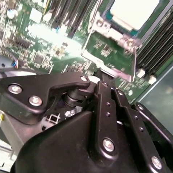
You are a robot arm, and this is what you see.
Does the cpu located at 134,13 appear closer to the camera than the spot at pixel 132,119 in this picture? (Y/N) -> N
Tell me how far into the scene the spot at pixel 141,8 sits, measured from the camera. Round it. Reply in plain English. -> As far as I can tell, the spot at pixel 141,8 is 6 in from the camera.
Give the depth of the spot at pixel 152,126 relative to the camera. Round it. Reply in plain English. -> The z-distance from the camera to the spot at pixel 152,126 is 4 in.
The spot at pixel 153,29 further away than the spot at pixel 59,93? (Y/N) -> Y
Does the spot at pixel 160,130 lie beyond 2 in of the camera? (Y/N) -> Y
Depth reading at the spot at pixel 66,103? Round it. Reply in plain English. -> The camera sees the spot at pixel 66,103 at a depth of 4 in.
